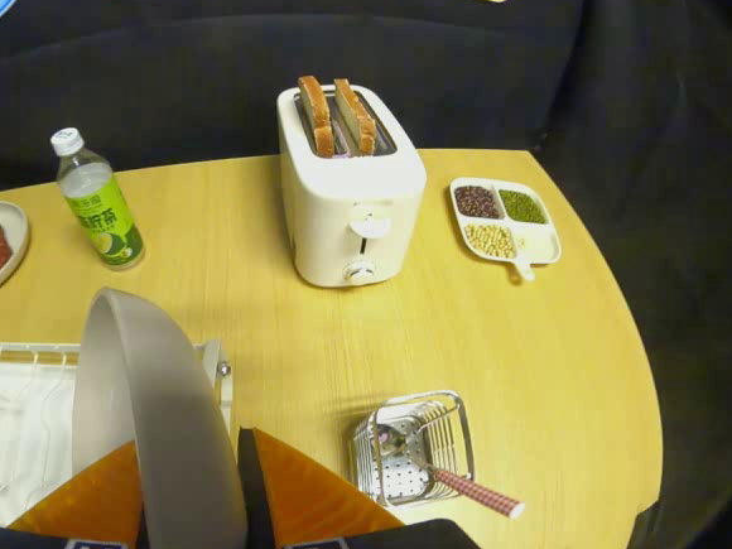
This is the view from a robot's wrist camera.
The distance from the camera to the spot at pixel (326,216) is 14.3 inches.
From the lens, the spot at pixel (34,246) is about 17.0 inches away.
The distance between the lens and the wooden table at (530,360) is 17.5 inches.
The range from the camera to the spot at pixel (504,193) is 23.5 inches.
The z-distance from the camera to the spot at pixel (152,133) is 21.9 inches.
The photo places the spot at pixel (49,90) at a depth of 16.4 inches.
